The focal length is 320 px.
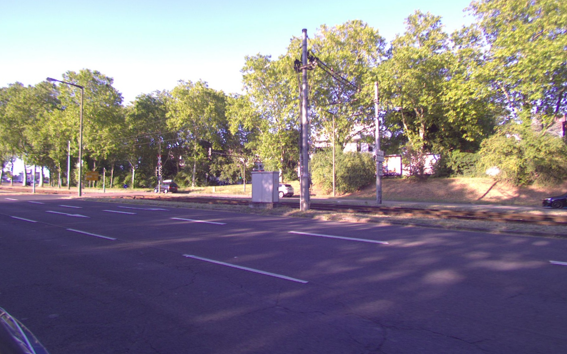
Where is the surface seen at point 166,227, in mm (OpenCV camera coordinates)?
(-4085, 1716, 11316)

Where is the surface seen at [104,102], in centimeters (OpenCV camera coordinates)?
(-2883, -1171, 5166)

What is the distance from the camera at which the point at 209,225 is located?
11.7 m

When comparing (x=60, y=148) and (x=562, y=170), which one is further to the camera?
(x=60, y=148)

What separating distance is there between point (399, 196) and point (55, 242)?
33.4 metres

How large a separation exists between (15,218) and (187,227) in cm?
928

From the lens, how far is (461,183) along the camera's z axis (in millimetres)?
35170

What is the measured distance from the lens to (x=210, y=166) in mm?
65516

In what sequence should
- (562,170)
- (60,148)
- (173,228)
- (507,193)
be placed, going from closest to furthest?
(173,228) → (507,193) → (562,170) → (60,148)

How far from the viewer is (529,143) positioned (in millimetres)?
30730

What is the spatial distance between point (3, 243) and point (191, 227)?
4.96 meters

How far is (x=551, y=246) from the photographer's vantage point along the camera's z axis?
25.6 feet

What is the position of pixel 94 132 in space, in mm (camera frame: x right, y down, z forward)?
(-30419, -6978, 51724)

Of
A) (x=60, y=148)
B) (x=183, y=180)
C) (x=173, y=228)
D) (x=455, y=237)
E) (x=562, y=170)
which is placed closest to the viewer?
(x=455, y=237)

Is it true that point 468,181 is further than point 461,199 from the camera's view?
Yes

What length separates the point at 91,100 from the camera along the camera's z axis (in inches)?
2036

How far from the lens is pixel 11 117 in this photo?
2341 inches

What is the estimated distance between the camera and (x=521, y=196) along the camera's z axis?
97.4 feet

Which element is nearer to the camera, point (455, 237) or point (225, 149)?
point (455, 237)

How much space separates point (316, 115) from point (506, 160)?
992 inches

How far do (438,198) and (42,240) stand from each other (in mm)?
33060

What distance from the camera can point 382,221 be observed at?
11843mm

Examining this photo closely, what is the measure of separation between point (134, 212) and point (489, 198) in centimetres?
3062
